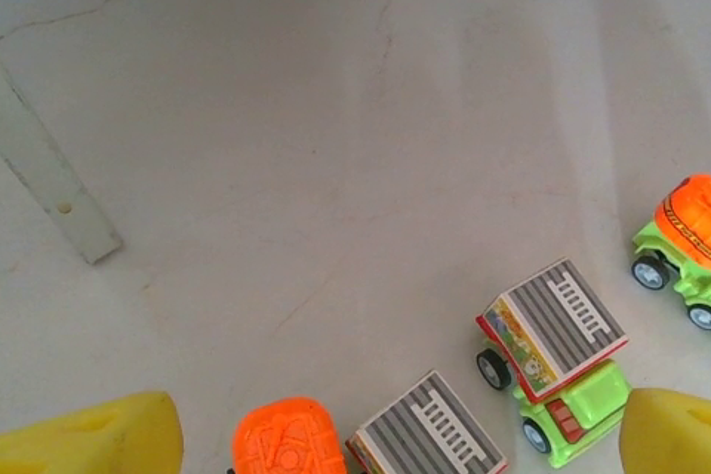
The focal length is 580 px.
Reply with right or left: which side of the white shelf leg at <6, 123> is the orange-topped truck at <710, 230> on in the image? Answer in JSON.
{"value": "right"}
To end up at the white shelf leg at <6, 123>, should the grey ladder truck at <434, 454> be nudged left or right? Answer in JSON.
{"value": "left"}
To put the orange-topped truck at <710, 230> at the grey ladder truck at <434, 454>, which way in the frame must it move? Answer with up or down. Answer in JSON.
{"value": "down"}
In the camera image, is the white shelf leg at <6, 123> up or down from the orange-topped truck at <710, 230>? Answer in JSON.
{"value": "up"}
